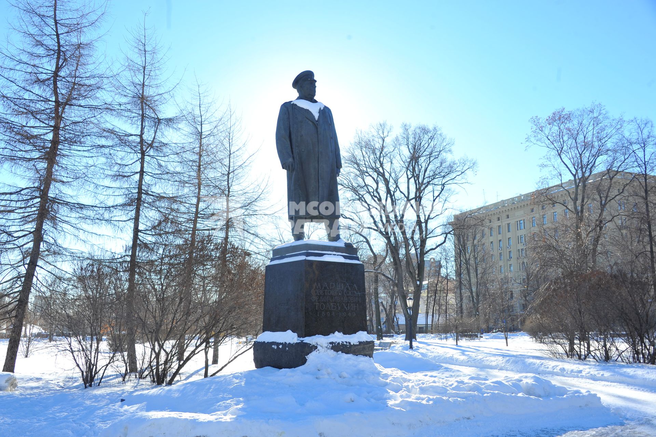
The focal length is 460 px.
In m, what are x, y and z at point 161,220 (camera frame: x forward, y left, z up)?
(14.48, 5.29, -0.08)

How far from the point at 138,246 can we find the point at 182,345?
20.1 ft

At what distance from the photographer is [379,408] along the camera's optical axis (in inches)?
162

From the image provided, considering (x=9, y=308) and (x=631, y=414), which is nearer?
(x=631, y=414)

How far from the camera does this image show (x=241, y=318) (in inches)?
479

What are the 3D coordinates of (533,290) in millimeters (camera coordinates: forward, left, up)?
(25188, -11394, -3952)

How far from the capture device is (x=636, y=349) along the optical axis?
10766 millimetres

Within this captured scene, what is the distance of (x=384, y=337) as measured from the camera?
1250 inches

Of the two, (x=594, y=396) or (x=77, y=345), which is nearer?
(x=594, y=396)

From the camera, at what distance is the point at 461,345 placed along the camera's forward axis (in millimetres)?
20359

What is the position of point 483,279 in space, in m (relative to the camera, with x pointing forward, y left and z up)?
(49.94, -17.12, -6.71)

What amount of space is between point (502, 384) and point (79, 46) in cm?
1476

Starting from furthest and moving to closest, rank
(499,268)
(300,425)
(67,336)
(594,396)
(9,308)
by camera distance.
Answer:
(499,268) > (9,308) > (67,336) > (594,396) > (300,425)

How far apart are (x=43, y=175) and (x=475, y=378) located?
1261 cm

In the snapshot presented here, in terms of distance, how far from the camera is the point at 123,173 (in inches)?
571

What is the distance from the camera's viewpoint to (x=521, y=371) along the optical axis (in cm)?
1077

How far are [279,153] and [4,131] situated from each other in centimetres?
1008

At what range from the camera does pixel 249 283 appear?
48.0 ft

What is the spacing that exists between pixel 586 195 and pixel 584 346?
62.1 ft

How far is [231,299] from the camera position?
10195 millimetres

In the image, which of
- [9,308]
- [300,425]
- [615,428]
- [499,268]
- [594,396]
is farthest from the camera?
[499,268]

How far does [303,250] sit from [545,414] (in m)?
3.37

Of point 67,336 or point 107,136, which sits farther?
point 107,136
